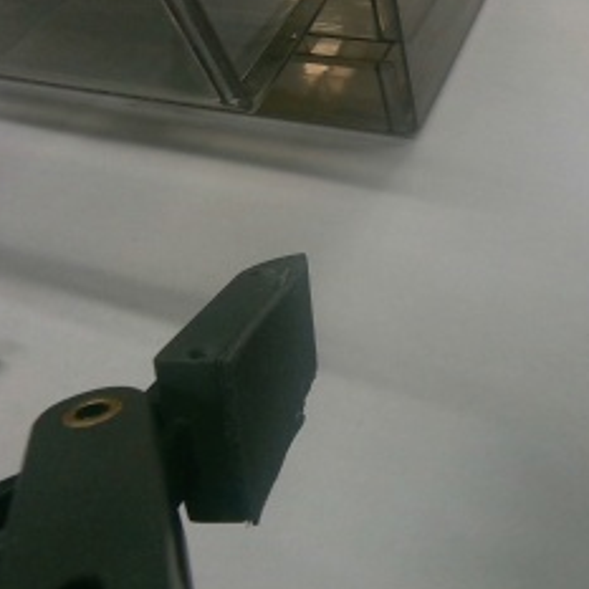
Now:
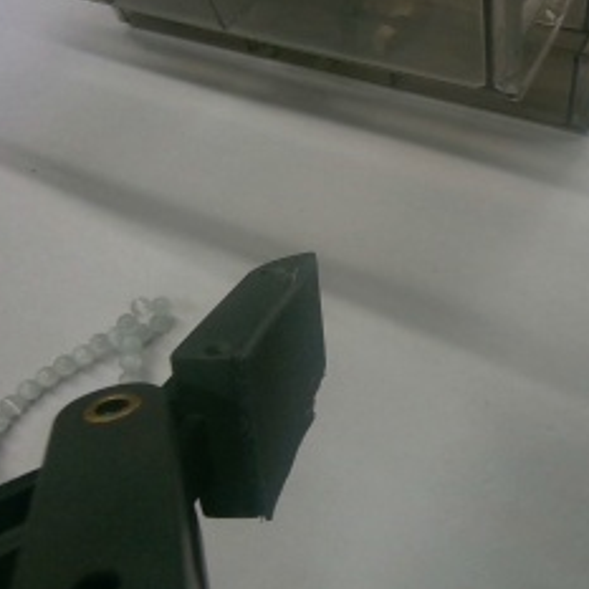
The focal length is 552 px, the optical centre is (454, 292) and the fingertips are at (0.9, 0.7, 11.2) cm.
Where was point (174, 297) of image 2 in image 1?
out of view
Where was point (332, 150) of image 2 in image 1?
[168, 178]
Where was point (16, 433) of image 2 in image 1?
out of view
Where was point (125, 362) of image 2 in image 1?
out of view
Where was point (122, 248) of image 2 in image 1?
out of view
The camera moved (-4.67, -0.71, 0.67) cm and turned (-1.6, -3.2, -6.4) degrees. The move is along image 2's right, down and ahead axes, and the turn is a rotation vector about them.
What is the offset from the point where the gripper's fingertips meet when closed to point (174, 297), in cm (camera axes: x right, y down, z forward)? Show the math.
Match in image 1: out of view, so can't triangulate
Depth ≈ 17.8 cm
Right of the camera = (x − centre x) × depth / focal length = (174 − 454) × 17.8 / 552 = -9.0 cm
Down from the camera = (y − centre y) × depth / focal length = (297 − 292) × 17.8 / 552 = 0.2 cm
From the fingertips = (right, down, depth) − fingertips = (-9.0, 0.2, 17.8) − (0.9, 0.7, 11.2) = (-9.9, -0.5, 6.6) cm
Between the fingers? no
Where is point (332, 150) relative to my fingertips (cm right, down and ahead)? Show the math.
Match in image 1: (168, 178)
Lens distortion: small
Without the rotation = (168, 178) rotated by (1.6, 3.2, 6.4) degrees = (219, 136)
Disparity in x = 219 − 332 = -113 px
Pixels from centre = 219 − 454 = -235 px
Depth = (focal length × move right − pixels from centre × move ahead) / disparity = (552 × (-4.67) − (-235) × 0.67) / (-113) = (-2577.84 − (-157.45)) / (-113) = -2420.39 / (-113) = 21.4 cm
Right of the camera = (x − centre x) × depth / focal length = (332 − 454) × 21.4 / 552 = -4.7 cm
Down from the camera = (y − centre y) × depth / focal length = (150 − 292) × 21.4 / 552 = -5.5 cm
From the fingertips = (right, down, depth) − fingertips = (-4.7, -5.5, 21.4) − (0.9, 0.7, 11.2) = (-5.6, -6.2, 10.2) cm
Between the fingers? no
